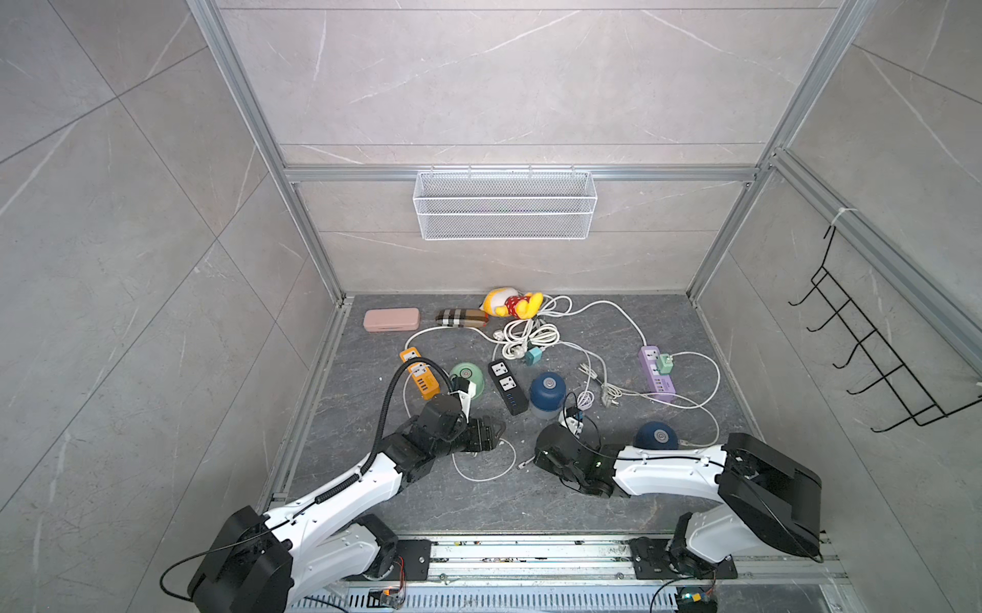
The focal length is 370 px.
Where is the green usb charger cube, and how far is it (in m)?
(665, 367), 0.979 m
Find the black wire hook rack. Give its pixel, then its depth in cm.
(920, 408), 59.9 cm
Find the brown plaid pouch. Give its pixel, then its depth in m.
(454, 316), 1.123 m
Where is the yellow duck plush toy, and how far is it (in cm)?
(500, 301), 111.2 cm
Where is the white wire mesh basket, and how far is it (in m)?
(543, 209), 0.902 m
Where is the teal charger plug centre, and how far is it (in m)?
(534, 355), 1.038 m
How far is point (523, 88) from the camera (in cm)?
79.9
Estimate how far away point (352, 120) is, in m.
0.86
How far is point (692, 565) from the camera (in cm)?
64.4
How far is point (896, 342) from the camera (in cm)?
65.0
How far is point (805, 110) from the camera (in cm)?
81.8
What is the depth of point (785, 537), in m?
0.44
